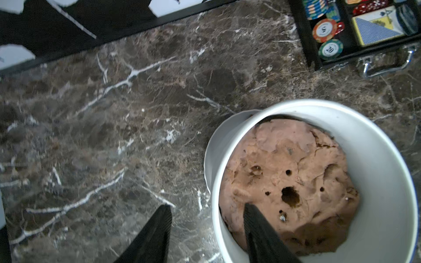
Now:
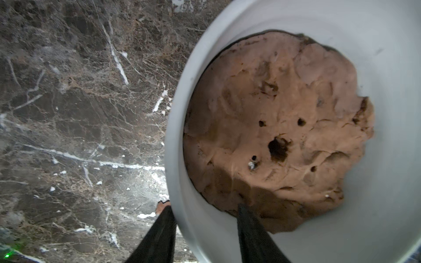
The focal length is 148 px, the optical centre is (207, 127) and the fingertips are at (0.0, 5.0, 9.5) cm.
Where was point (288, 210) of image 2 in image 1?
[330, 228]
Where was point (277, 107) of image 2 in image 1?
[268, 178]
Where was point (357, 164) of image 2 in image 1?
[347, 162]
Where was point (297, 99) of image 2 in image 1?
[275, 165]
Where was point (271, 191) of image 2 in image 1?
[309, 223]
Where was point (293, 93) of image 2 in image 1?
[270, 163]
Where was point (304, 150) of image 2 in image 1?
[306, 184]
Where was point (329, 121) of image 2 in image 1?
[304, 158]
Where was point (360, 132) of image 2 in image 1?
[328, 149]
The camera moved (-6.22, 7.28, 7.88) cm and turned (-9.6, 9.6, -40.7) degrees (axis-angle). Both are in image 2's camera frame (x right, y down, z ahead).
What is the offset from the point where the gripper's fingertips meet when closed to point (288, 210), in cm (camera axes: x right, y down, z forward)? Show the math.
Same point in image 1: (330, 228)
Lens distortion: small
Without the rotation = (330, 228) rotated by (9.6, -9.6, 40.7) degrees = (216, 228)
Parallax in x = 216 - 288 = -72 px
Pixels from centre = 216 - 207 = 9 px
Depth = (focal length * move right - pixels from centre * move ahead) / parallax = (148 * (-6.22) - 9 * 7.88) / (-72) = (-920.56 - 70.92) / (-72) = -991.48 / (-72) = 13.8 cm
Right of the camera ~ 7.6 cm
Down from the camera ~ 7.3 cm
From the fingertips = (right, down, depth) - fingertips = (7.6, 7.3, 13.8) - (0.0, 5.0, 9.5) = (7.6, 2.3, 4.3) cm
Between the fingers? no
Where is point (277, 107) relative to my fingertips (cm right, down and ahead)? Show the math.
Same point in image 1: (268, 178)
Lens distortion: small
Without the rotation = (268, 178) rotated by (9.6, -9.6, 40.7) degrees = (205, 169)
Parallax in x = 205 - 277 = -72 px
Pixels from centre = 205 - 207 = -2 px
Depth = (focal length * move right - pixels from centre * move ahead) / parallax = (148 * (-6.22) - (-2) * 7.88) / (-72) = (-920.56 - (-15.76)) / (-72) = -904.8 / (-72) = 12.6 cm
Right of the camera ~ 6.1 cm
Down from the camera ~ -1.6 cm
From the fingertips = (right, down, depth) - fingertips = (6.1, -1.6, 12.6) - (0.0, 5.0, 9.5) = (6.1, -6.6, 3.1) cm
Between the fingers? no
